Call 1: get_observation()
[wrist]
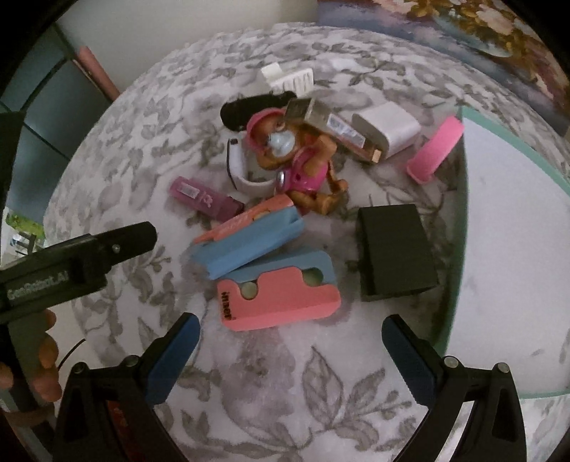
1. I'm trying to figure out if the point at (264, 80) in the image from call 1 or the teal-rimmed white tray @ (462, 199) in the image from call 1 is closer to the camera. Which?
The teal-rimmed white tray @ (462, 199) in the image from call 1
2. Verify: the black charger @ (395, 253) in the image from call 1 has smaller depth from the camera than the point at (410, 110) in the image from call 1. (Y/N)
Y
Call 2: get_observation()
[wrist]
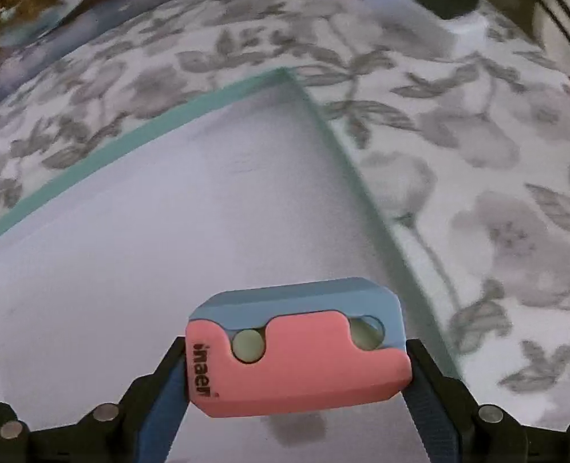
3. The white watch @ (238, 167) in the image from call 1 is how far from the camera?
Roughly 138 mm
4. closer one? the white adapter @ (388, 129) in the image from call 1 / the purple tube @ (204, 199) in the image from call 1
The white adapter
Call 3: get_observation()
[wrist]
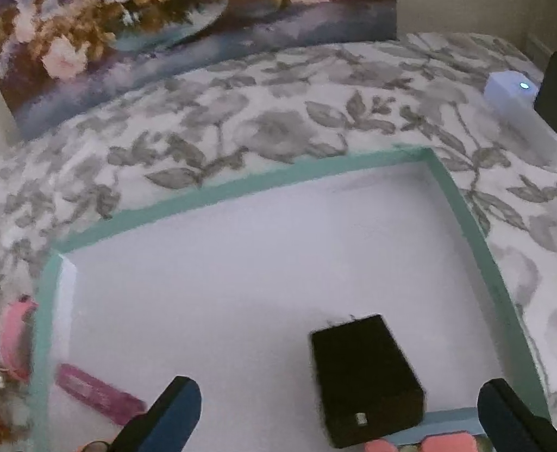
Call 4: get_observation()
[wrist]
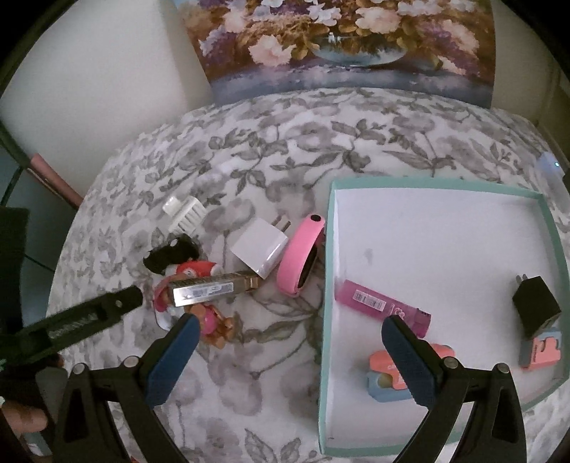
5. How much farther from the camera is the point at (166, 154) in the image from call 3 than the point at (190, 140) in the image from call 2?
70 mm
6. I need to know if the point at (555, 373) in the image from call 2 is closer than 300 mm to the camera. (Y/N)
Y
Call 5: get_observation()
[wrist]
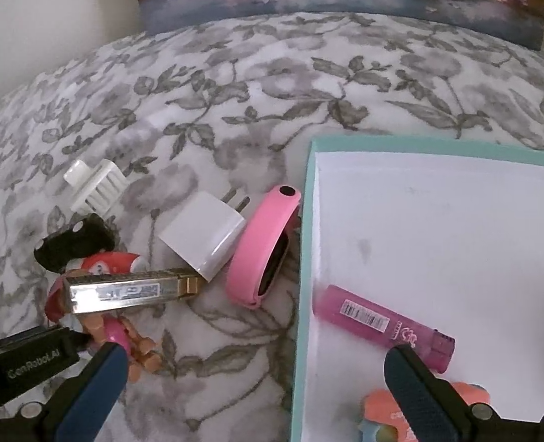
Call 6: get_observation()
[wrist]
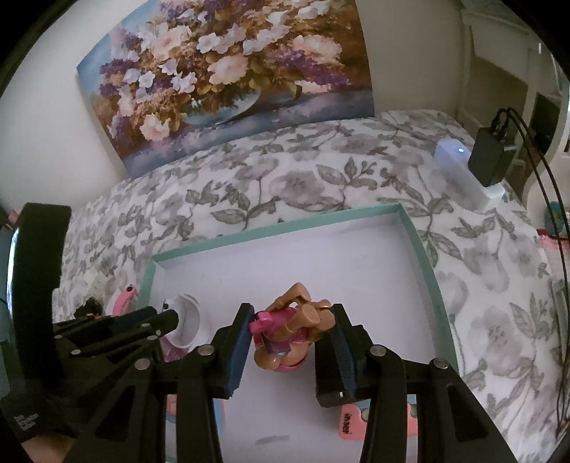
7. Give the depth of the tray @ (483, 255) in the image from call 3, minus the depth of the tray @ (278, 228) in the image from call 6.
-52 mm
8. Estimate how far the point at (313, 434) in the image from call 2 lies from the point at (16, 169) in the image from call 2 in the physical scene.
Roughly 344 mm
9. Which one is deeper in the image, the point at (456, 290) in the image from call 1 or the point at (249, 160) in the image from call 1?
The point at (249, 160) in the image from call 1
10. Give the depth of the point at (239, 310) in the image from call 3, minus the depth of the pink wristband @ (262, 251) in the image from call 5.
47 mm
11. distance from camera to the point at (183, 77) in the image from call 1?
Roughly 270 mm
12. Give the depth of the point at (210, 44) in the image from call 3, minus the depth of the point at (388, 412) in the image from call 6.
329 mm
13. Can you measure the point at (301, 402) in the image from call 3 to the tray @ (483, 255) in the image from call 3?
Roughly 127 mm
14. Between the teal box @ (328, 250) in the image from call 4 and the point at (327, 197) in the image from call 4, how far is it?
Roughly 78 mm
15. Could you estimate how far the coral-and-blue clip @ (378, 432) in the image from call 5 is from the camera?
Roughly 113 mm
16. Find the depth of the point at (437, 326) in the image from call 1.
Roughly 112 mm
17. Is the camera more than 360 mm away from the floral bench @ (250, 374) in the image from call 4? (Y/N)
N
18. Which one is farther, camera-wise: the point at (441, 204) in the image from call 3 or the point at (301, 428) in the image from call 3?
The point at (441, 204) in the image from call 3
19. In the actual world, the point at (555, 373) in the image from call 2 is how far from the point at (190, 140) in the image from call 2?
Roughly 260 mm
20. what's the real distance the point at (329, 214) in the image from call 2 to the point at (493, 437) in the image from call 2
Roughly 142 mm
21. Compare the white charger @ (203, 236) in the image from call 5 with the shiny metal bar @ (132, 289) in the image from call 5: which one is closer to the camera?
The shiny metal bar
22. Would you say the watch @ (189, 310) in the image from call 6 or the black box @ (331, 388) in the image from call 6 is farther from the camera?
The watch
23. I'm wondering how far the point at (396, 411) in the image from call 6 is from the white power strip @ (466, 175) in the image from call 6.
Roughly 280 mm
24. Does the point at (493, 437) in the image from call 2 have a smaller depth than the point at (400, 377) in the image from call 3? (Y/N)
Y
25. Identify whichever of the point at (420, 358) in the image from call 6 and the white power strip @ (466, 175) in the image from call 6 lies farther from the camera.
The white power strip @ (466, 175) in the image from call 6
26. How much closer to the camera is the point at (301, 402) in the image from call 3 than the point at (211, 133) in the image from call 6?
218 mm
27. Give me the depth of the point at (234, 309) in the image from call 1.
Roughly 119 mm
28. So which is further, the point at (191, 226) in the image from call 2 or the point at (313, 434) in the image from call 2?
The point at (191, 226) in the image from call 2
